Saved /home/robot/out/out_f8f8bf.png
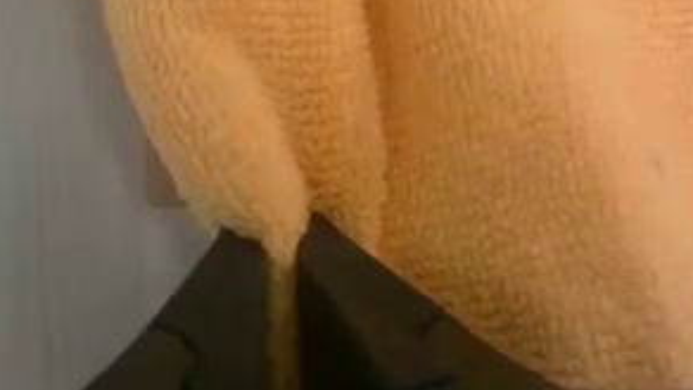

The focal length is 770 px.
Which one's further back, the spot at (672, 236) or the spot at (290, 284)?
spot at (672, 236)
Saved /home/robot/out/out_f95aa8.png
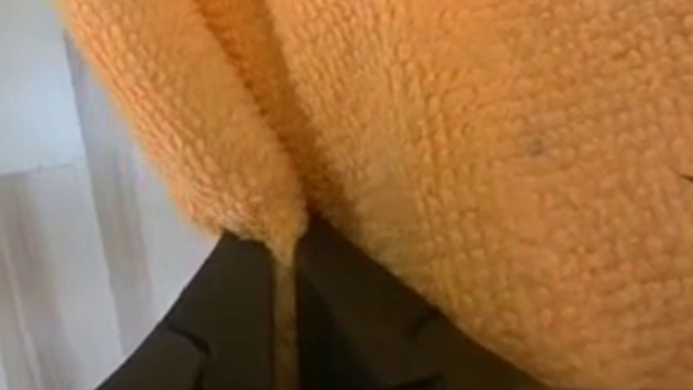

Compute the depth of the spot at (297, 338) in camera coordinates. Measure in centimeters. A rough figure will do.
9
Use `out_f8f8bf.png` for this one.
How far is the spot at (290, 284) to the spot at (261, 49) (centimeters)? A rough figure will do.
3
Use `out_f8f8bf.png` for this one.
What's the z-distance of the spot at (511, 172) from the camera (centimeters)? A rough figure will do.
10
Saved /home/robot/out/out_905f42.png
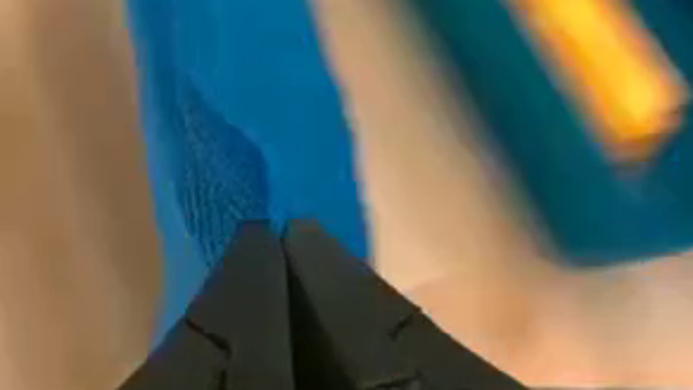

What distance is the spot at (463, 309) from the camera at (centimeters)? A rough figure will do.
33
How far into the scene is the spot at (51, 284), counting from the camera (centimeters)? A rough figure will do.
26
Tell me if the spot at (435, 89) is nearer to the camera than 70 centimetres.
yes
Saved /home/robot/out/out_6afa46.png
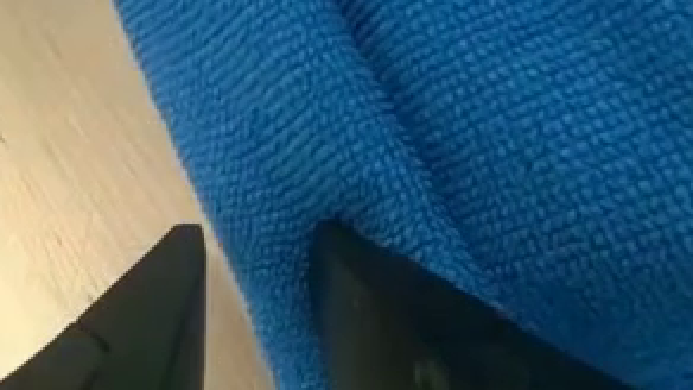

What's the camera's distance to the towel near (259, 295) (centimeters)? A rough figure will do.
11
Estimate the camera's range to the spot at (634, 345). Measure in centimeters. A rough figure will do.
11
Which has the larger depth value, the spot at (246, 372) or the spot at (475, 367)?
spot at (246, 372)
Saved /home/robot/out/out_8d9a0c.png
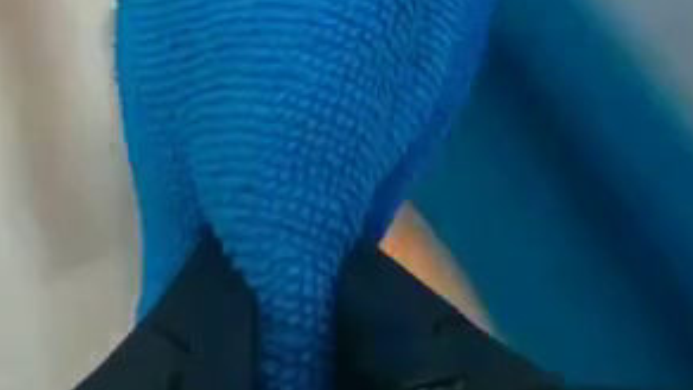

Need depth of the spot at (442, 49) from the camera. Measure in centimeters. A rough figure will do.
11
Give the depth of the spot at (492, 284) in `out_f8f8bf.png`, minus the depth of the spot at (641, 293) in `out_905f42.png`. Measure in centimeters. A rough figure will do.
-26
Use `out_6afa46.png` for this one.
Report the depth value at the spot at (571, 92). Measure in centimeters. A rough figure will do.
10
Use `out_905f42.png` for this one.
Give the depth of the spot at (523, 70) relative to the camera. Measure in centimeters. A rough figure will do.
34
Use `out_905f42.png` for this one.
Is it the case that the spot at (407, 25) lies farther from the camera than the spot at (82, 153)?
yes
